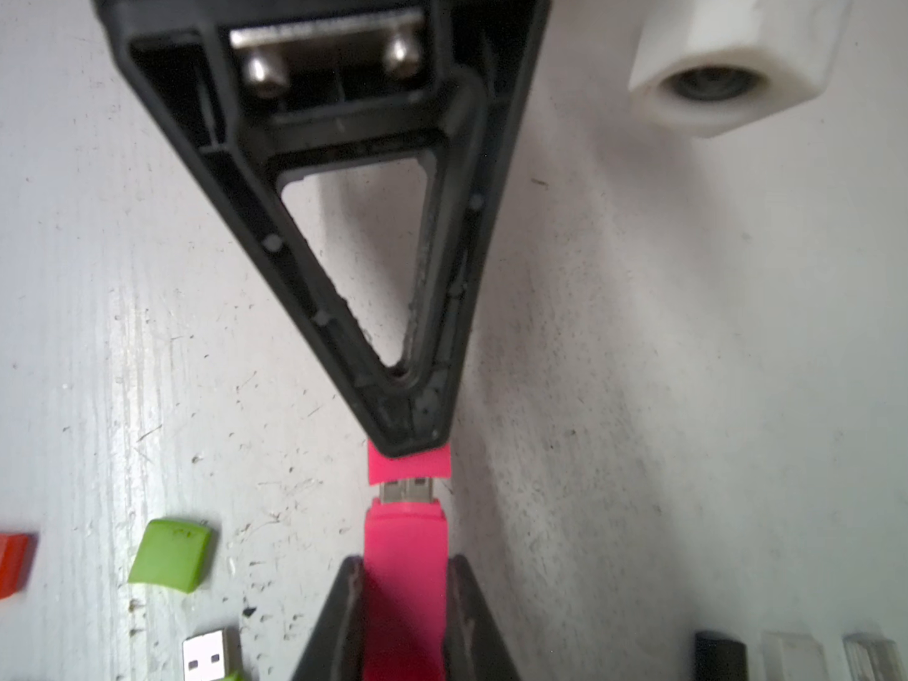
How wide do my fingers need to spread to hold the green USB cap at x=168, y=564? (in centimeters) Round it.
Around 2 centimetres
